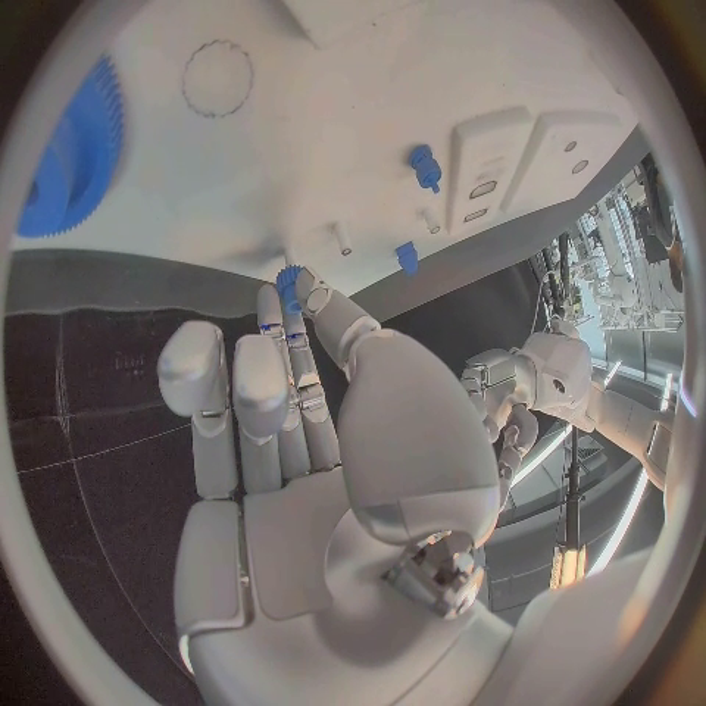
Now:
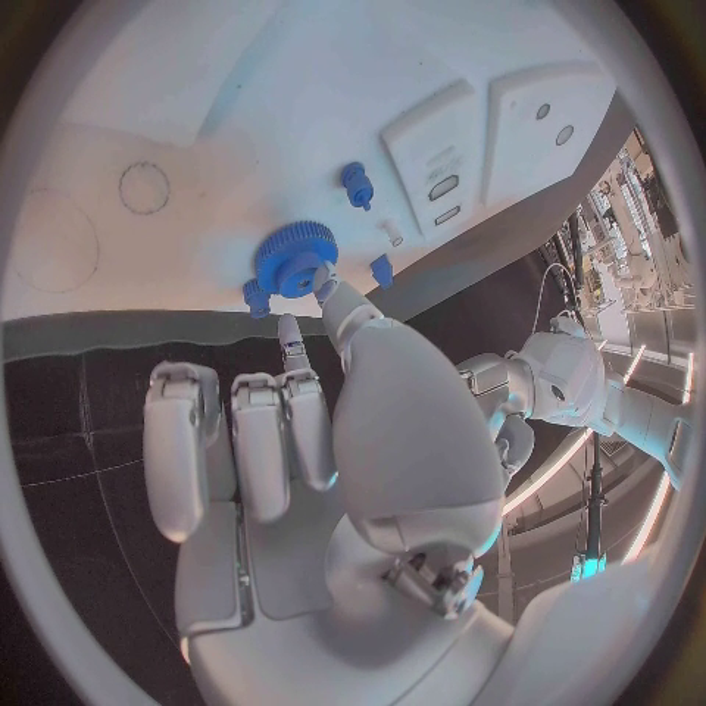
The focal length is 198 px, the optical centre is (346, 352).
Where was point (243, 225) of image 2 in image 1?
[306, 174]
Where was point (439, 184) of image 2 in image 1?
[481, 186]
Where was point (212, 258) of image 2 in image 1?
[258, 204]
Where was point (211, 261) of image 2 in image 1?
[255, 207]
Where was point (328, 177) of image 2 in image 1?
[400, 152]
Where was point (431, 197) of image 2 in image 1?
[471, 196]
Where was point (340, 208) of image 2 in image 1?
[397, 186]
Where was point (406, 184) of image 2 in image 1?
[459, 179]
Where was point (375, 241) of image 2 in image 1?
[409, 227]
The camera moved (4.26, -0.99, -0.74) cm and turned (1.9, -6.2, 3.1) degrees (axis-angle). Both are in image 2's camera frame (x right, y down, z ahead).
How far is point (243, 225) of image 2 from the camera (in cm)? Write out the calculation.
Match in image 1: (306, 174)
Lens distortion: too large to triangulate
Depth by eye ≈ 9.2 cm
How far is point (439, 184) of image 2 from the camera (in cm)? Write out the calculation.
Match in image 1: (481, 186)
Lens distortion: too large to triangulate
Depth by eye ≈ 10.5 cm
